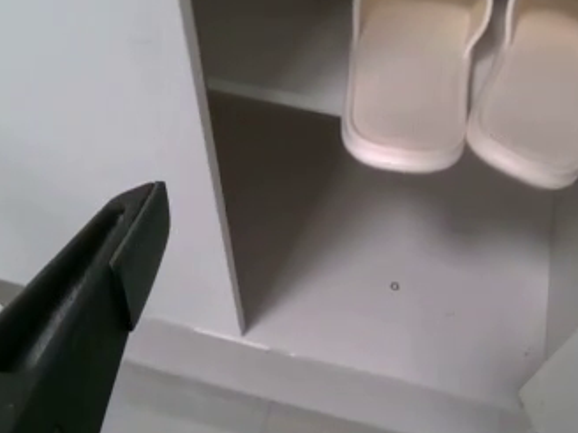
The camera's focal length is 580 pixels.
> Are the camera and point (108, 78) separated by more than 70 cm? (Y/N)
N
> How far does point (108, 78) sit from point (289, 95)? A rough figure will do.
Around 12 cm
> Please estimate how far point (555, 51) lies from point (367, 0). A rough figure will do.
Around 14 cm
